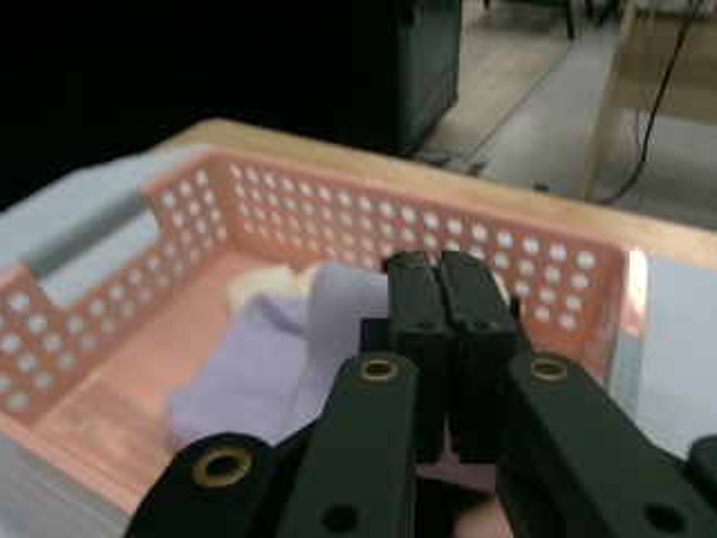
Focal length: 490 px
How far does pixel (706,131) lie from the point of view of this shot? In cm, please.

roughly 194.8 cm

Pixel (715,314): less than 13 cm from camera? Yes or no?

no

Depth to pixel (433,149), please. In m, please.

roughly 1.915 m

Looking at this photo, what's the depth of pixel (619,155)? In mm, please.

roughly 1789 mm

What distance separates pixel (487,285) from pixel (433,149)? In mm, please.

roughly 1905 mm

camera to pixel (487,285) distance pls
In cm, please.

roughly 9.2 cm

